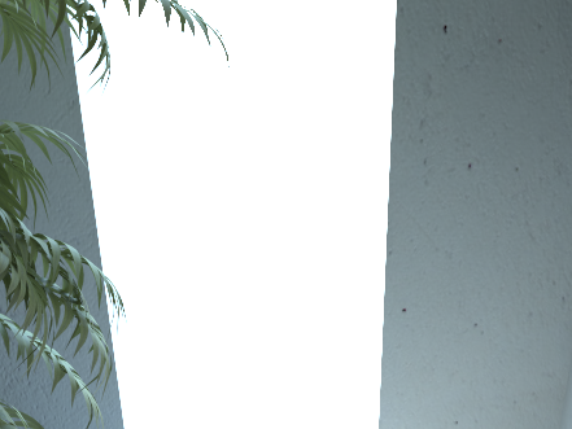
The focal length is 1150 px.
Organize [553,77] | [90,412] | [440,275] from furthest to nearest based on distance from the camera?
[440,275], [553,77], [90,412]

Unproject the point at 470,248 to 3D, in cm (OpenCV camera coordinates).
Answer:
(41, 8, 258)

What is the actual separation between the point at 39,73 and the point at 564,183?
3.72 ft

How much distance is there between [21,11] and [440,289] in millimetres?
1188

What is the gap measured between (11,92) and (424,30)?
2.90 feet

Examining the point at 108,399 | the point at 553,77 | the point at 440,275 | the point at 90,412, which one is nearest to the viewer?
the point at 90,412

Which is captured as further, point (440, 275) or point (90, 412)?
point (440, 275)

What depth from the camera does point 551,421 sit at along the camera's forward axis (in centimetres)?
284

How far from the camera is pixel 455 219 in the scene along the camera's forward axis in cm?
255

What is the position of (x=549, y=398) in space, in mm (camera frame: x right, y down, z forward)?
(634, 446, 2801)

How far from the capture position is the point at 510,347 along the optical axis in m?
2.73

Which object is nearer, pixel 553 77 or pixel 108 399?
pixel 553 77

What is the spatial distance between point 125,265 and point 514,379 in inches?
39.8

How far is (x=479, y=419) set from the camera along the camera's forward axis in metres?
2.86

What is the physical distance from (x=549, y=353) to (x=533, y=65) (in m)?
0.74

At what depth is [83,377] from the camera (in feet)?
9.53

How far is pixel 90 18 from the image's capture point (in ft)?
5.13

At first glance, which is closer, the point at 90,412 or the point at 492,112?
the point at 90,412

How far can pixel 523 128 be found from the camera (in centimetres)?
241

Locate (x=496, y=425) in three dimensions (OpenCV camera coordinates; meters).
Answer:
(0.52, 0.53, 2.87)

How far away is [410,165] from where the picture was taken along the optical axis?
2.48m

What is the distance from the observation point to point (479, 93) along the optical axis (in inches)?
93.6

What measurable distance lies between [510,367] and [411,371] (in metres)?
0.23
